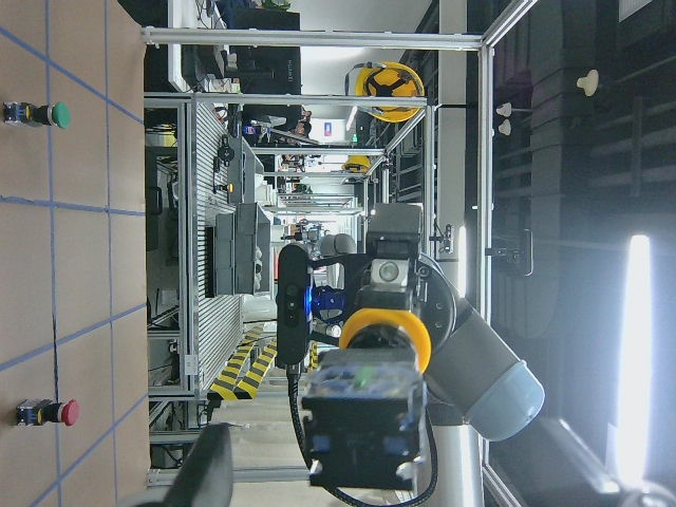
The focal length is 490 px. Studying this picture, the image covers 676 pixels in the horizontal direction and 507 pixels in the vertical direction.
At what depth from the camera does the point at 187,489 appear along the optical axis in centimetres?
11.1

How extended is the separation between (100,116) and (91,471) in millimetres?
714

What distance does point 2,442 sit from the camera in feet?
2.262

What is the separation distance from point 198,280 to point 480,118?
1.175 meters

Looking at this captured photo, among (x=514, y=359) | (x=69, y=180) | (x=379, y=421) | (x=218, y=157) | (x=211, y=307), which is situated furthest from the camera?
(x=218, y=157)

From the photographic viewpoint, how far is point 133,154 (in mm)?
1198

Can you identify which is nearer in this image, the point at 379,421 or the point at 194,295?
the point at 379,421

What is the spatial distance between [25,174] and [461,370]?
0.705m

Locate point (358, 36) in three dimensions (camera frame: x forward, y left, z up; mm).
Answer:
(1330, -48, 595)

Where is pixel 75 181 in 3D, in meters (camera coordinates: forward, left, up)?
(0.906, 0.491, 0.138)

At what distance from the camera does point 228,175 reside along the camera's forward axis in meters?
2.443

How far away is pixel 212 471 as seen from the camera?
0.406 feet

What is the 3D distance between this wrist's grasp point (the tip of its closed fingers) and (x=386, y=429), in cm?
8.4

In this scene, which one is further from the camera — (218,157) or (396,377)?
(218,157)

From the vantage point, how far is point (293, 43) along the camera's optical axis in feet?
4.355

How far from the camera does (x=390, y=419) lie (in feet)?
0.778

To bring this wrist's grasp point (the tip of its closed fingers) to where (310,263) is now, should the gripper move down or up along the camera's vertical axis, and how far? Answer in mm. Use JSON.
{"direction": "up", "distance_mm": 52}

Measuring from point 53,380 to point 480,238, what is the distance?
104.9cm

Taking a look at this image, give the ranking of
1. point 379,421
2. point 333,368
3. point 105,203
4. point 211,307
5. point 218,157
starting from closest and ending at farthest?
1. point 379,421
2. point 333,368
3. point 105,203
4. point 211,307
5. point 218,157

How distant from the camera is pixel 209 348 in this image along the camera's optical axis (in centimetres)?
205.8

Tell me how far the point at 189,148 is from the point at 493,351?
1667mm

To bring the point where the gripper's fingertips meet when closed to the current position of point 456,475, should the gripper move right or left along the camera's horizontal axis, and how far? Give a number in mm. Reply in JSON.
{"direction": "right", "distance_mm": 101}

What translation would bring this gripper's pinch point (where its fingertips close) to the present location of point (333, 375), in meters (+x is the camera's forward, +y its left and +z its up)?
(0.098, 0.016, -0.006)

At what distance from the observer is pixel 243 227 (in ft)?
6.737

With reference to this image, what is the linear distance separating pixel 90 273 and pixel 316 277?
0.748 meters

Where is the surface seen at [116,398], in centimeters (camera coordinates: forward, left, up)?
(108.6, 49.7, -31.8)

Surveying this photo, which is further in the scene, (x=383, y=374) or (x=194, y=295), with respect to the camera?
(x=194, y=295)
